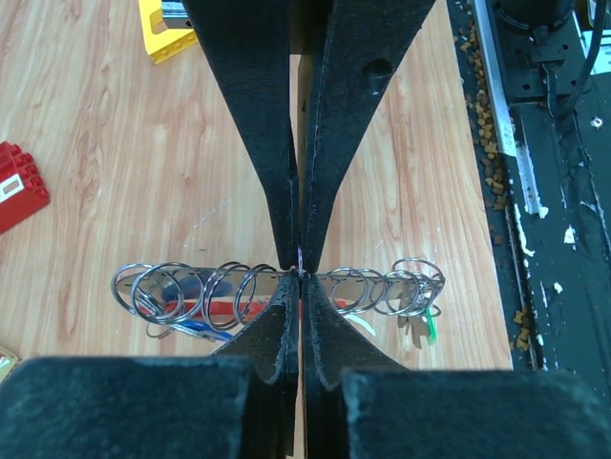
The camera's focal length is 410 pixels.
Range to point <108, 125>? Tell me briefly.
The estimated depth of point <108, 125> from the camera is 42.4cm.
Depth reading at point <234, 203>? Tell me briefly.
The photo places point <234, 203> at a depth of 37.3cm.
Could you estimate how far point <321, 366> is from the camera? Tell me briefly.
In camera coordinates, point <321, 366> has a depth of 7.2cm.
Which one is closer up, point <211, 171> or point <250, 330>? Answer in a sentence.
Of point <211, 171> and point <250, 330>, the one in front from the camera's view is point <250, 330>.
please estimate depth for point <590, 373>
Answer in a sentence.
From where the picture was taken, point <590, 373> is about 28.9cm away.
So how far away from us is point <489, 35> in this picture? Tell me briefly.
Point <489, 35> sits 40.2cm from the camera.
